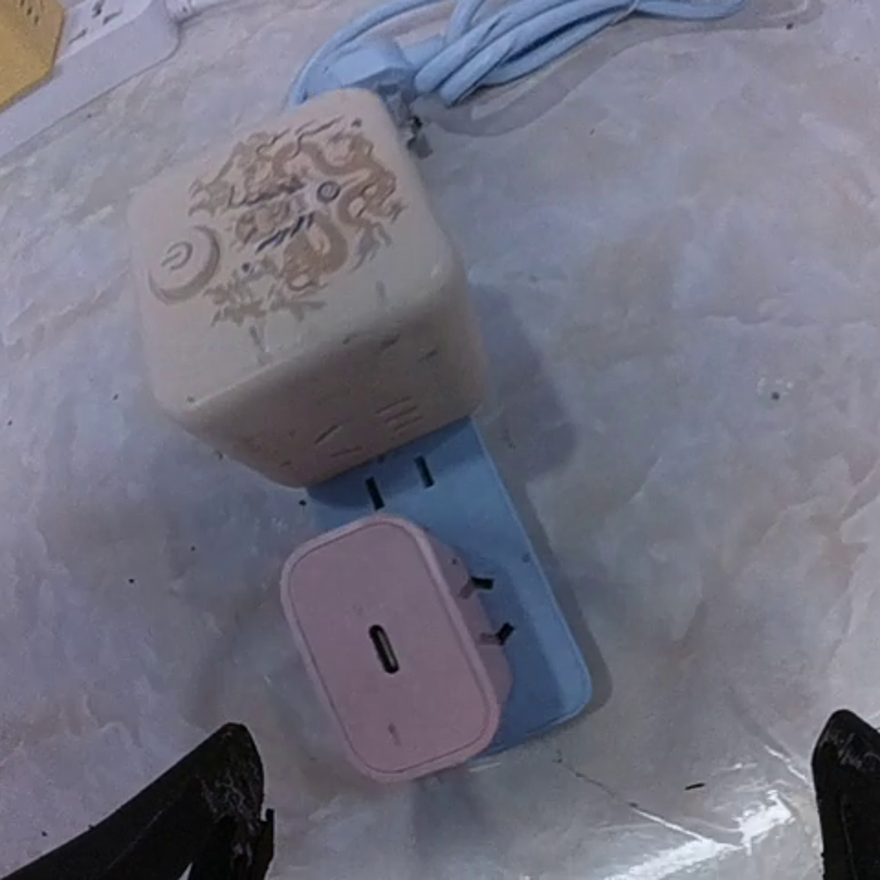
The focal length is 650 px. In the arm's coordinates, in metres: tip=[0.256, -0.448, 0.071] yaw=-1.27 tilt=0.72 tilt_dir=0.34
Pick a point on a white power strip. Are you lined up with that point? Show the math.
White power strip: pixel (112, 37)
Going straight down, the gripper lands at: (542, 719)
Offset right in the picture ≈ -0.183 m
Offset up in the picture ≈ 0.255 m
Picture right, in the arm's axes = (cos(yaw), sin(yaw)) = (cos(-1.27), sin(-1.27)) = (0.296, -0.955)
Picture up, in the arm's axes = (-sin(yaw), cos(yaw)) = (0.955, 0.296)
Move = offset right * picture right + offset up * picture up = -0.183 * (0.296, -0.955) + 0.255 * (0.955, 0.296) = (0.189, 0.250) m
Target = tip + move = (0.256, -0.448) + (0.189, 0.250) = (0.445, -0.198) m
Distance to move = sqrt(0.189^2 + 0.250^2) = 0.313 m
Lined up (within 0.02 m)? 0.313 >= 0.02, so no
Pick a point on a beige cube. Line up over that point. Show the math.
Beige cube: pixel (312, 343)
Going straight down, the gripper lands at: (542, 719)
Offset right in the picture ≈ -0.032 m
Offset up in the picture ≈ 0.064 m
Picture right, in the arm's axes = (cos(yaw), sin(yaw)) = (cos(-1.27), sin(-1.27)) = (0.296, -0.955)
Picture up, in the arm's axes = (-sin(yaw), cos(yaw)) = (0.955, 0.296)
Move = offset right * picture right + offset up * picture up = -0.032 * (0.296, -0.955) + 0.064 * (0.955, 0.296) = (0.052, 0.050) m
Target = tip + move = (0.256, -0.448) + (0.052, 0.050) = (0.308, -0.398) m
Distance to move = sqrt(0.052^2 + 0.050^2) = 0.072 m
Already lined up (within 0.02 m)? 0.072 >= 0.02, so no
